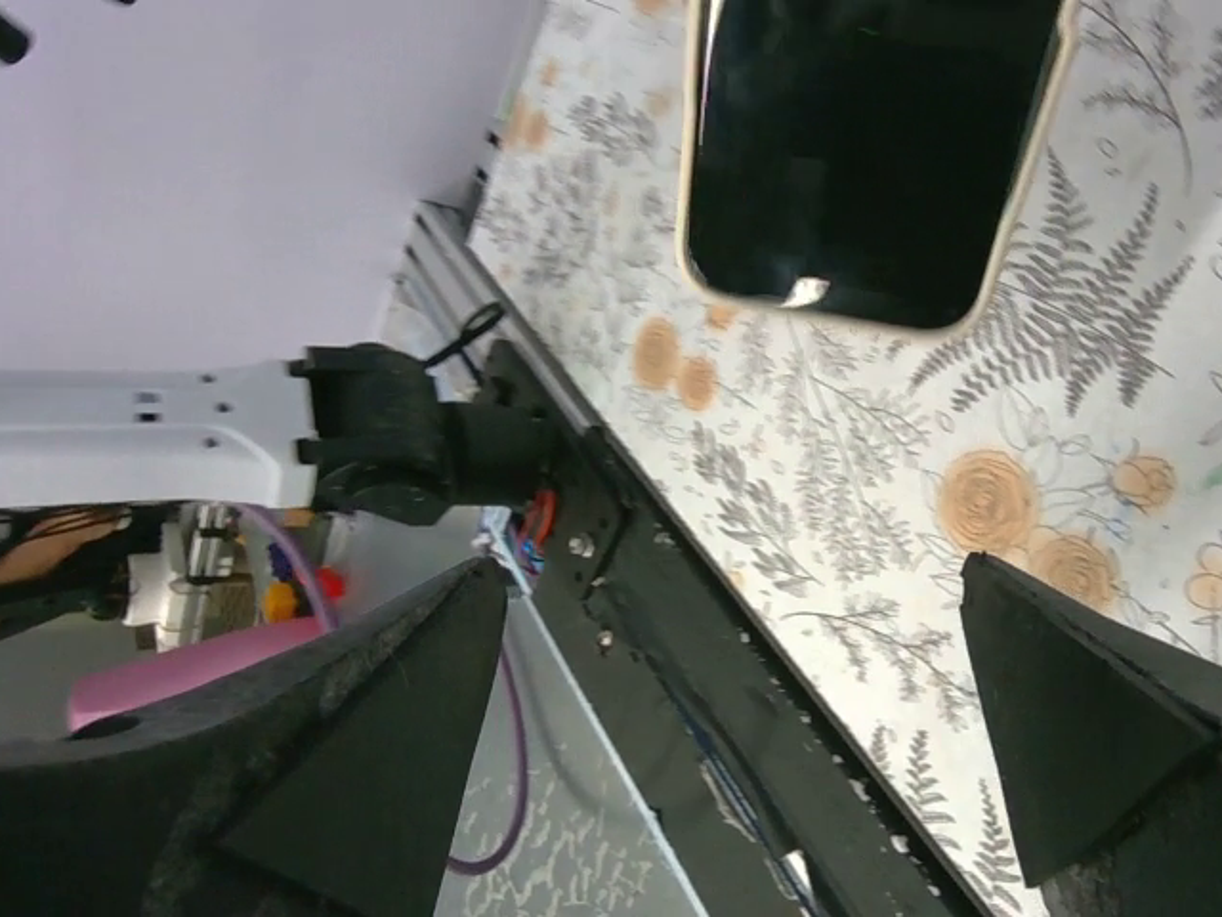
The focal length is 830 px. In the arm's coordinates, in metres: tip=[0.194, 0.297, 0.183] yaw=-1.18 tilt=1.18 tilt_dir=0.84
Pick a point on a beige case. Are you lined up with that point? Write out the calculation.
Beige case: pixel (1011, 218)
Spot straight below the gripper: (1130, 562)
Error right in the picture ≈ 0.025 m (measured parallel to the ground, though from here the point appears left of the landing spot)
Error up in the picture ≈ 0.074 m
Picture right, in the arm's axes = (cos(yaw), sin(yaw)) = (cos(-1.18), sin(-1.18)) = (0.381, -0.925)
Picture up, in the arm's axes = (-sin(yaw), cos(yaw)) = (0.925, 0.381)
Move = error right · picture right + error up · picture up = 0.025 · (0.381, -0.925) + 0.074 · (0.925, 0.381) = (0.078, 0.005) m
Target = tip + move = (0.194, 0.297) + (0.078, 0.005) = (0.272, 0.302) m
Distance to move = √(0.078² + 0.005²) = 0.078 m
Lined up (within 0.02 m)? 0.078 ≥ 0.02, so no
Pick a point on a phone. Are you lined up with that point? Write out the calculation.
Phone: pixel (865, 100)
Spot straight below the gripper: (1130, 562)
Error right in the picture ≈ 0.010 m (measured parallel to the ground, though from here the point appears left of the landing spot)
Error up in the picture ≈ 0.097 m
Picture right, in the arm's axes = (cos(yaw), sin(yaw)) = (cos(-1.18), sin(-1.18)) = (0.381, -0.925)
Picture up, in the arm's axes = (-sin(yaw), cos(yaw)) = (0.925, 0.381)
Move = error right · picture right + error up · picture up = 0.010 · (0.381, -0.925) + 0.097 · (0.925, 0.381) = (0.094, 0.028) m
Target = tip + move = (0.194, 0.297) + (0.094, 0.028) = (0.288, 0.325) m
Distance to move = √(0.094² + 0.028²) = 0.098 m
Lined up (within 0.02 m)? 0.098 ≥ 0.02, so no
